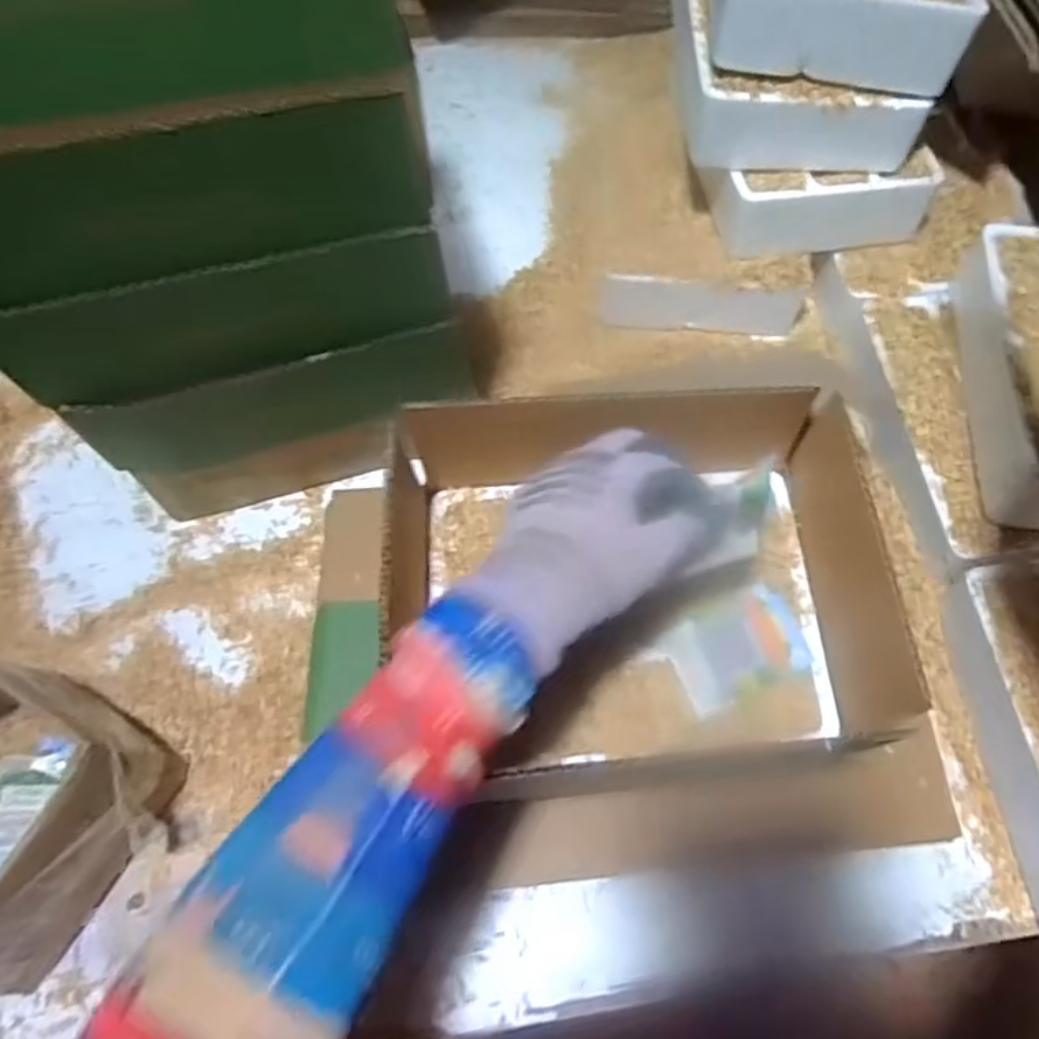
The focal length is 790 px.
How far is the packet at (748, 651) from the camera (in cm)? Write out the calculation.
Opposite edges: (676, 676), (797, 616)
True span ≈ 8.4 cm
Span in pixels = √((797 − 676)² + (676 − 616)²) = 135 px
Depth = focal length × true span / span in pixels = 790 × 8.4 / 135 = 49.2 cm
